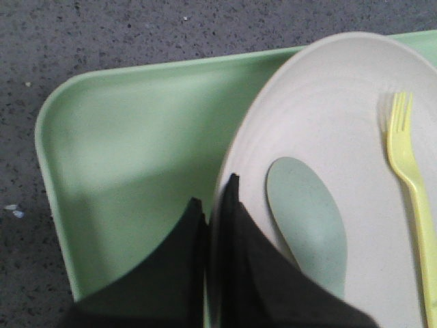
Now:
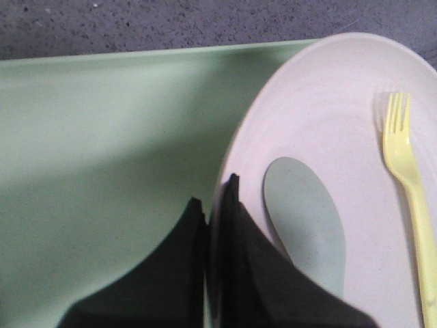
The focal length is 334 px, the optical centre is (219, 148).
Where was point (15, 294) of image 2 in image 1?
hidden
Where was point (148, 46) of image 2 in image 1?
[231, 52]
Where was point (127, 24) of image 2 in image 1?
[212, 33]
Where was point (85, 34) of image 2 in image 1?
[176, 44]
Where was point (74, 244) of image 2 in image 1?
hidden
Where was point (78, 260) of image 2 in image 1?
hidden
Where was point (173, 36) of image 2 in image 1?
[253, 41]
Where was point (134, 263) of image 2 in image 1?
hidden
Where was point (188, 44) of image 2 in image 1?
[267, 48]
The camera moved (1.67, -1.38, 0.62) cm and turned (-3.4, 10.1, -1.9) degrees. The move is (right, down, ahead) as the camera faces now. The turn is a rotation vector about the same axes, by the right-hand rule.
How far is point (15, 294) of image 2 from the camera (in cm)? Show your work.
Same point in image 1: hidden, so can't triangulate
Depth by eye ≈ 15.3 cm
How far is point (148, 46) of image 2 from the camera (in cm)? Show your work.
Same point in image 1: (231, 52)
Lens distortion: small
Without the rotation = (231, 52) rotated by (3.4, -10.1, 1.9) degrees = (175, 29)
Disparity in x = 175 - 148 = 27 px
Pixels from centre = 175 - 219 = -44 px
Depth = (focal length * move right - pixels from centre * move ahead) / disparity = (334 * 1.67 - (-44) * 0.62) / 27 = (557.78 - (-27.28)) / 27 = 585.06 / 27 = 21.7 cm
